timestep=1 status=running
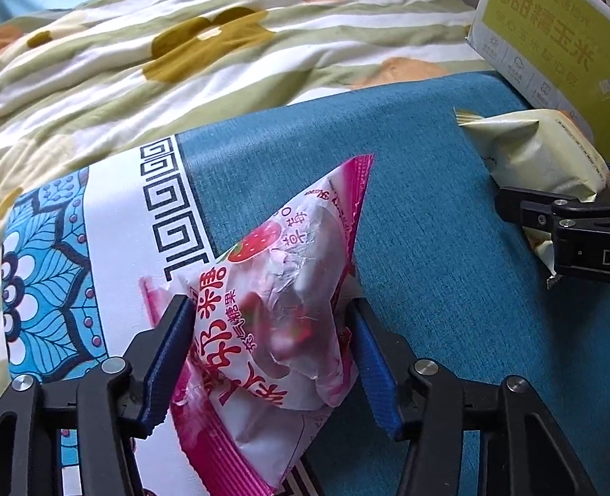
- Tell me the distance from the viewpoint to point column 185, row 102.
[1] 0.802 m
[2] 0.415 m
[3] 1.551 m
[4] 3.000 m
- 2
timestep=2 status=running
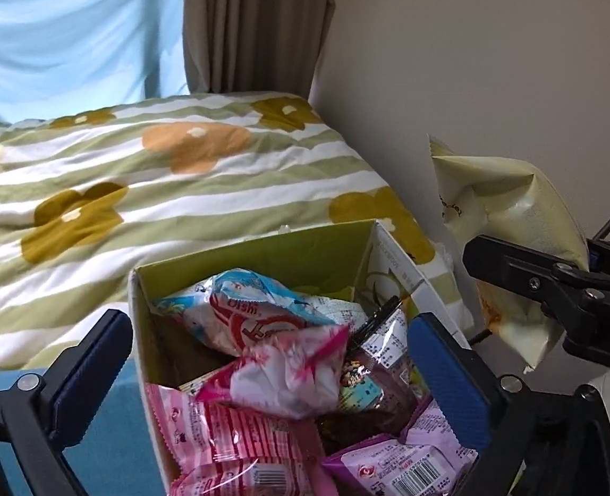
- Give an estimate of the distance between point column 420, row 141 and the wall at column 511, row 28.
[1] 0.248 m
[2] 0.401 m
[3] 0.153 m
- 2
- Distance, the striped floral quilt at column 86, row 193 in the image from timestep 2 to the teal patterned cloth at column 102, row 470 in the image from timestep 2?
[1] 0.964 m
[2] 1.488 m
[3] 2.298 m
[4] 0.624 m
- 4
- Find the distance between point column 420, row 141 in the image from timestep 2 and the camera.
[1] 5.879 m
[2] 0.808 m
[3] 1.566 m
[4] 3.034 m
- 2
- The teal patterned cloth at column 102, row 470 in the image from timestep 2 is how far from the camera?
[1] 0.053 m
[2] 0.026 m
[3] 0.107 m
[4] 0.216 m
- 4
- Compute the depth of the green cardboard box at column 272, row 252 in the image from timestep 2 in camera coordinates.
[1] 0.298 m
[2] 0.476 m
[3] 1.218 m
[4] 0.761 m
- 1
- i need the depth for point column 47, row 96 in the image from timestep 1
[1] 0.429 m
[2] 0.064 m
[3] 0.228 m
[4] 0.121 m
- 1
